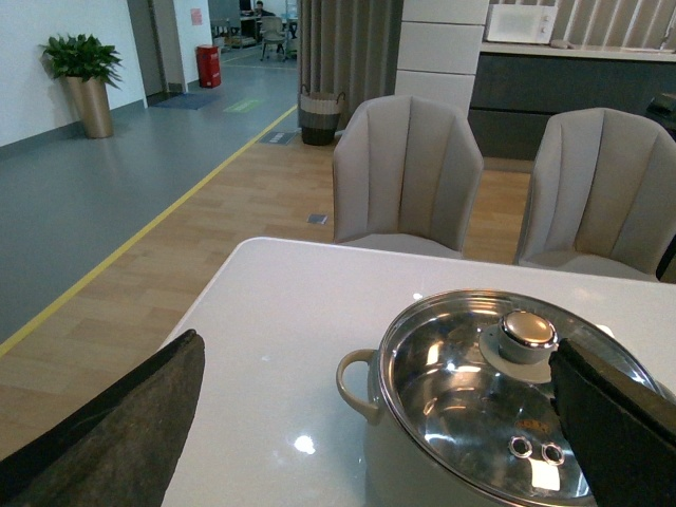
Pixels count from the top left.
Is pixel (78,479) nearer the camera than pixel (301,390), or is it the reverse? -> pixel (78,479)
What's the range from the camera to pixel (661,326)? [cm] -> 67.8 centimeters
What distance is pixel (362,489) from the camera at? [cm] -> 42.2 centimeters
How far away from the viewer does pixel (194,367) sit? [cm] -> 9.4 centimeters
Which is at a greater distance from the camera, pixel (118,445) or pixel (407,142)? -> pixel (407,142)
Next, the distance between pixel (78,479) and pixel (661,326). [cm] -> 84.1 centimeters
